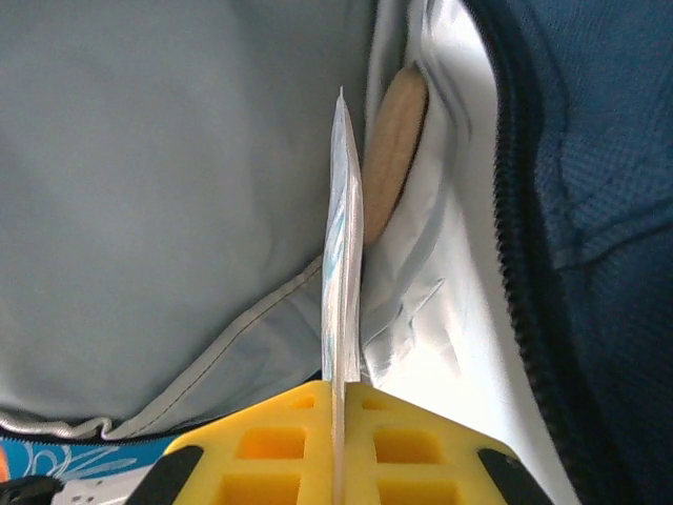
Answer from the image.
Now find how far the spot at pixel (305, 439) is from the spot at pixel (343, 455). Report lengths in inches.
approximately 0.4 in
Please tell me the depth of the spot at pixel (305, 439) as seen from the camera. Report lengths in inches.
approximately 2.7 in
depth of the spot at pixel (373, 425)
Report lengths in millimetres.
approximately 71 mm
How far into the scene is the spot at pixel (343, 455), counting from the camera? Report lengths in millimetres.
approximately 61 mm
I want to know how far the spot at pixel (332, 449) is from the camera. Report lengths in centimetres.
approximately 6.4 cm
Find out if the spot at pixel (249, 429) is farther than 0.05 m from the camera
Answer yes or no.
yes
